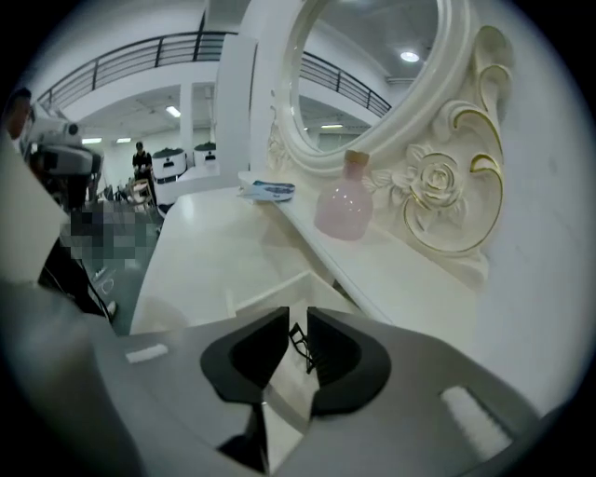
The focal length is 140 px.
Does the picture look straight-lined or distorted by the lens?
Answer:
Distorted, with a fisheye look and dark corners.
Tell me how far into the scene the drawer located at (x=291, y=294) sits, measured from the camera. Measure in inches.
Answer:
Around 6.0 in
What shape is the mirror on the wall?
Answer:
Rounded, like an oval.
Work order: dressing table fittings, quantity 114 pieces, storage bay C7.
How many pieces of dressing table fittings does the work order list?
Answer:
114 pieces
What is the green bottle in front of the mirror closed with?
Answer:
The bottle is pink; it has a cork-like stopper.
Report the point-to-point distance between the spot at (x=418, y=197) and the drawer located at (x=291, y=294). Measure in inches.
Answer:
Around 7.6 in
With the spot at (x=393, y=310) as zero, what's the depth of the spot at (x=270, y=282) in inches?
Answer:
Around 4.7 in
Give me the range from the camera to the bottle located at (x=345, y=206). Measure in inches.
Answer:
Around 6.4 in
